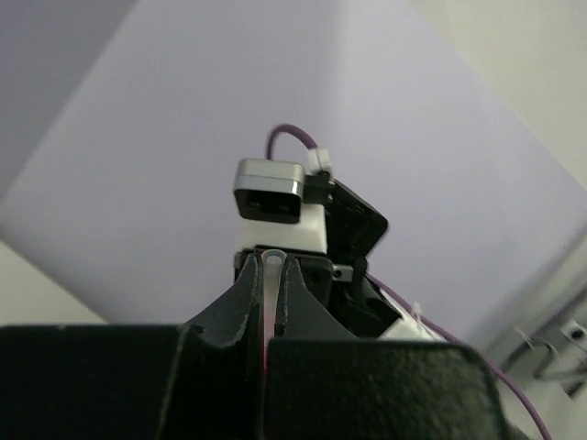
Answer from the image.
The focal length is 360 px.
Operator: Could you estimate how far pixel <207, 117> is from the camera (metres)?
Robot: 0.714 m
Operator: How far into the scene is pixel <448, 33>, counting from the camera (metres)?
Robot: 0.689 m
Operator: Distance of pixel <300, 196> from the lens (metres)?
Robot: 0.218 m
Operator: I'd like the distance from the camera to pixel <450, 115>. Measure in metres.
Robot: 0.712 m
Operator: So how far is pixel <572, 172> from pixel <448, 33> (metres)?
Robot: 0.389 m
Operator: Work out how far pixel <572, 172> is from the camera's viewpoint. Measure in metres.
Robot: 0.739 m
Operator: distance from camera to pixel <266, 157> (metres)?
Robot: 0.713 m
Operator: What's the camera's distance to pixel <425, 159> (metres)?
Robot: 0.728 m
